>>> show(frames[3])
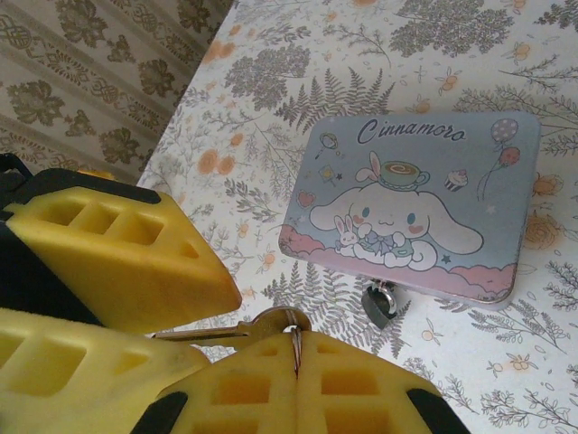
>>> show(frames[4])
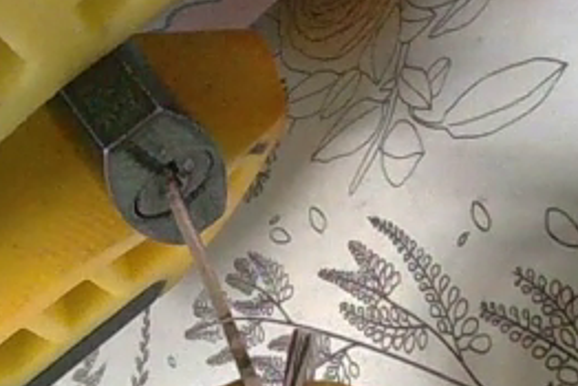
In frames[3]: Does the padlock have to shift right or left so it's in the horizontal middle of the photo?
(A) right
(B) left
B
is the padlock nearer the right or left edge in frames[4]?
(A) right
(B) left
B
